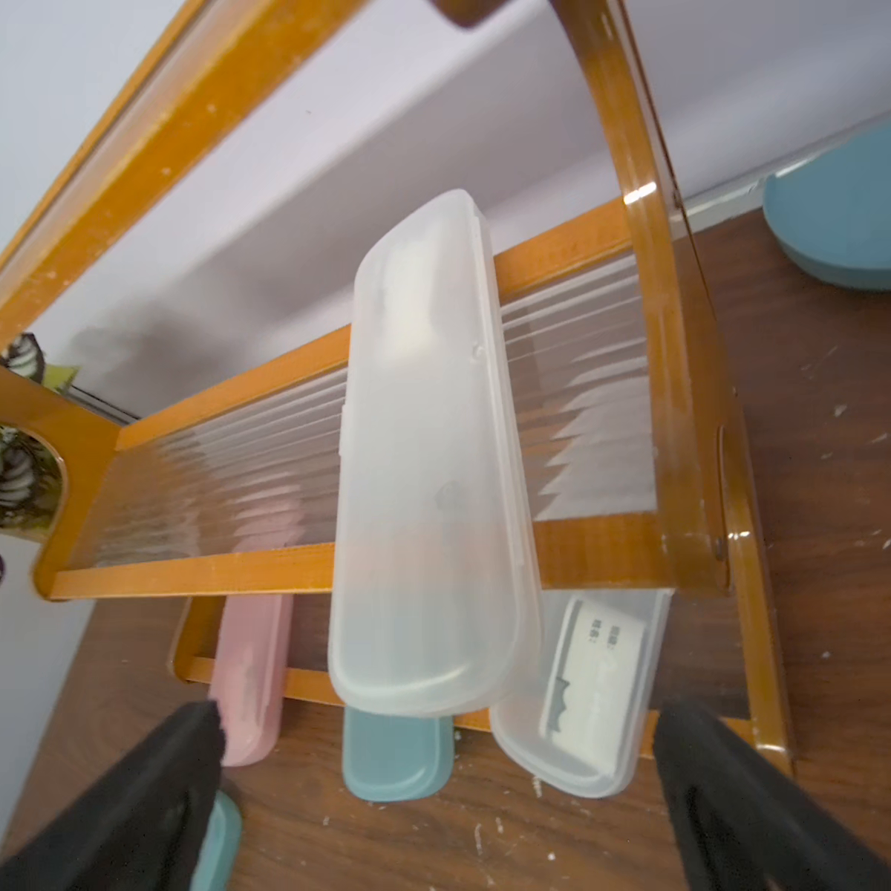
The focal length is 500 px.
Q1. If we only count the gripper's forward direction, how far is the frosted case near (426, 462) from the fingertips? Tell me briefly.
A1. 0.088 m or so.

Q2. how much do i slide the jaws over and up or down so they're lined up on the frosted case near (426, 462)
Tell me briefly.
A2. 0.004 m to the right and 0.007 m up.

